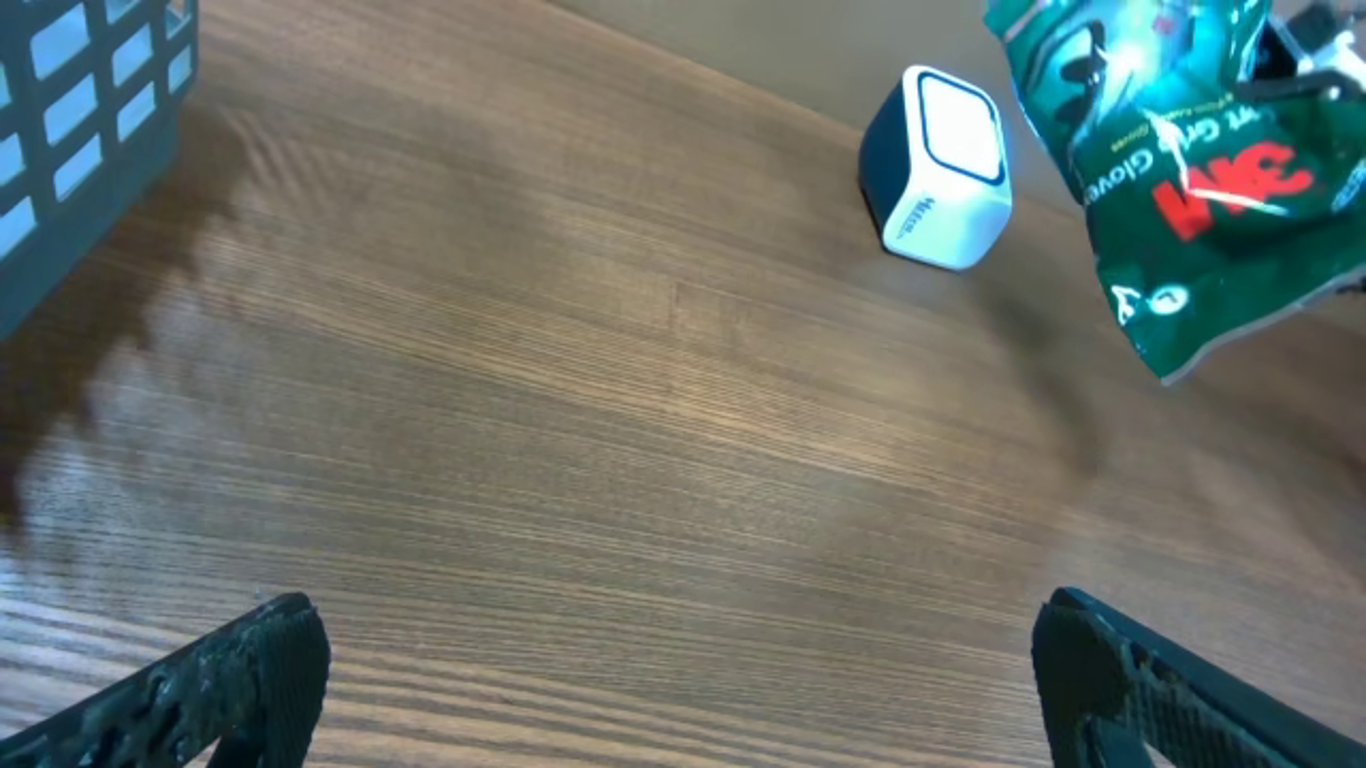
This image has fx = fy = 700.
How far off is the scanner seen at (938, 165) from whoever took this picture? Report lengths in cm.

46.5 centimetres

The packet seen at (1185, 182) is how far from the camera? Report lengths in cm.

32.3 centimetres

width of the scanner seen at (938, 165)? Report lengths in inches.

4.0 inches

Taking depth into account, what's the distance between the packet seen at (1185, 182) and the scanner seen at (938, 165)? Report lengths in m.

0.165 metres

